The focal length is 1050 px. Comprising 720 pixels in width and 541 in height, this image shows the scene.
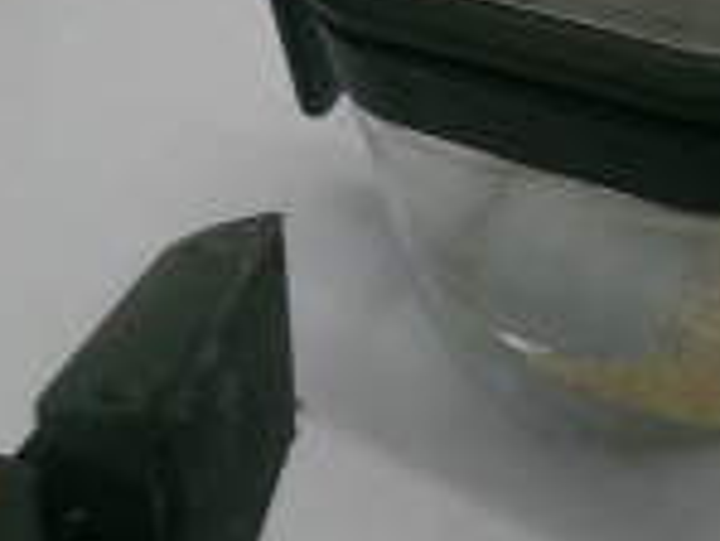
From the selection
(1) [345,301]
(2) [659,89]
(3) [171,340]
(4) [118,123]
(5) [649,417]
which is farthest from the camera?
(4) [118,123]

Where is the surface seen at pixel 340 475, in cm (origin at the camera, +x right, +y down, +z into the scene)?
(-0.3, 3.6, 18.6)

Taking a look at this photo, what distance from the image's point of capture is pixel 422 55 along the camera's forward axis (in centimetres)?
12.2

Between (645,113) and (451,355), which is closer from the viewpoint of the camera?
(645,113)

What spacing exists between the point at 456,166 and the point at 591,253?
2.2cm

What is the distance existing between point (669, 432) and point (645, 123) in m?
0.080

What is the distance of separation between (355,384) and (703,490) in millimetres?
65

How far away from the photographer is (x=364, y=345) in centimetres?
20.1

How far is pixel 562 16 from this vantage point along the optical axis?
113 millimetres

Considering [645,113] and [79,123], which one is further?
[79,123]

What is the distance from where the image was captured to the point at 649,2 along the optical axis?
11.2cm

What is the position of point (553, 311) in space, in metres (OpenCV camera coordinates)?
(0.030, 0.006, 0.159)

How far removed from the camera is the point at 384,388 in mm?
194

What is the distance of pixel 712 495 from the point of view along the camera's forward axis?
16.7cm

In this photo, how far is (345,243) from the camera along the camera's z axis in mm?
215

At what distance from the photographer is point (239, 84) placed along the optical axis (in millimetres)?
250

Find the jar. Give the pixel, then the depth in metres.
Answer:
[611, 70], 0.109 metres

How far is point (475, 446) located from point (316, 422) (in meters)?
0.030
